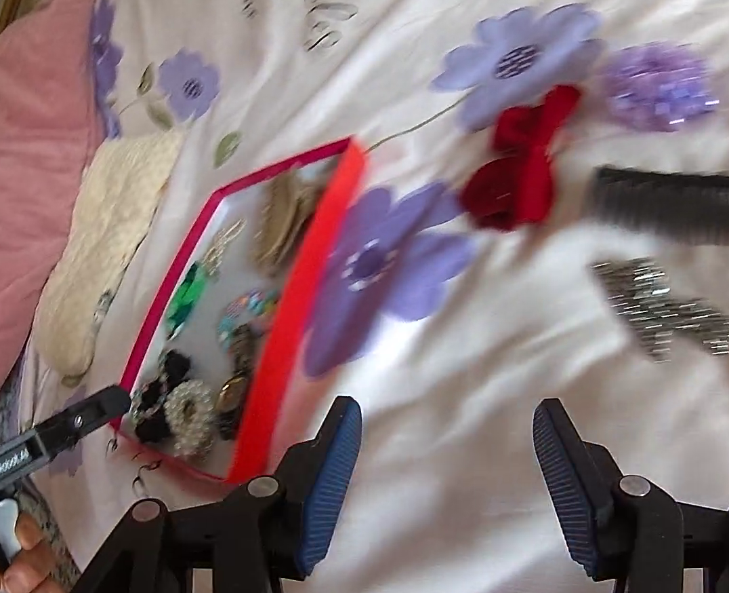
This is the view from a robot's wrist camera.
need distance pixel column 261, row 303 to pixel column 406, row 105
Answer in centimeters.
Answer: 22.2
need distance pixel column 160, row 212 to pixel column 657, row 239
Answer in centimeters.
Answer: 61.3
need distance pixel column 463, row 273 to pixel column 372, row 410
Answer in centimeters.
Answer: 9.3
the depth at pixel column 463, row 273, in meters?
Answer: 0.234
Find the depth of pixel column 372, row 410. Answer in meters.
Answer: 0.220
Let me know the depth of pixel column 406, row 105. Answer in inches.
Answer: 14.3
